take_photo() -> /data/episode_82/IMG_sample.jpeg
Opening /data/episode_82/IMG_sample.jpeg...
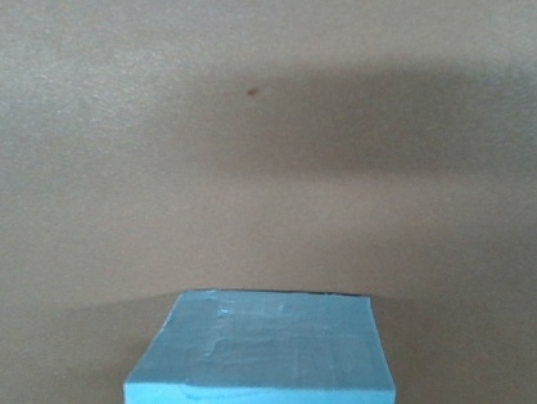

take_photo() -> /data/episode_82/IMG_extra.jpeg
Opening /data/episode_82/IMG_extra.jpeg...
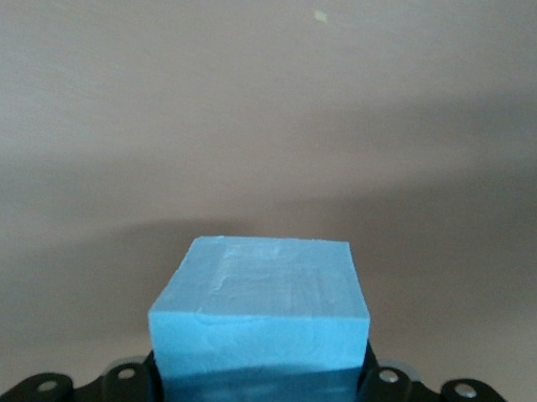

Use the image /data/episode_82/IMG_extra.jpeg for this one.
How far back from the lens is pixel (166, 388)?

0.123 m

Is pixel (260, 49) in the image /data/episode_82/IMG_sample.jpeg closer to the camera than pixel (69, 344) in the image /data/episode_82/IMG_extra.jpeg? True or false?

true

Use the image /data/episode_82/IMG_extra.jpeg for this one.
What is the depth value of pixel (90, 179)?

0.250 m

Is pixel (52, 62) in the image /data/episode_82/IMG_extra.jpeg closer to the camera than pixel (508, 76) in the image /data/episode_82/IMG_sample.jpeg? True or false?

false

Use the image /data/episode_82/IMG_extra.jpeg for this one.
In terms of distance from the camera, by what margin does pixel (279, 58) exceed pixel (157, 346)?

0.129 m

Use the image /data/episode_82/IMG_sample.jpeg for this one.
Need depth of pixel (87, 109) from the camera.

0.154 m

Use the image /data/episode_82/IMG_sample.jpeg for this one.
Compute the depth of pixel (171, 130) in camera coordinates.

0.154 m

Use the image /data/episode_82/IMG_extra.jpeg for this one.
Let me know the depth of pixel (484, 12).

0.248 m

